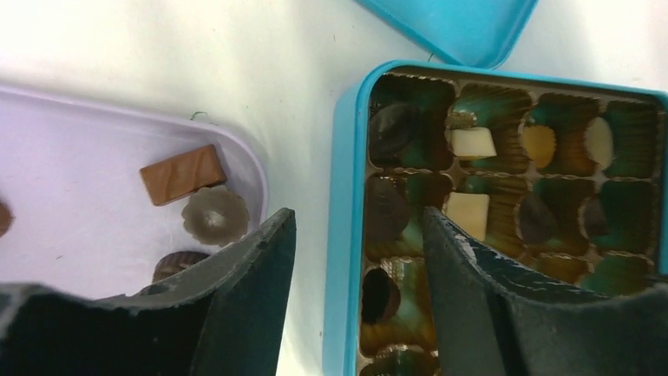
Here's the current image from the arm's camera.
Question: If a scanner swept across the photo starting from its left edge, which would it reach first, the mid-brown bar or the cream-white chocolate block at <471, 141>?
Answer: the mid-brown bar

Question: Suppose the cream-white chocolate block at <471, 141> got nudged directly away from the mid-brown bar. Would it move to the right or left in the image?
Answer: right

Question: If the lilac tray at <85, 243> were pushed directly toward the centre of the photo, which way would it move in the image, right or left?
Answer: right

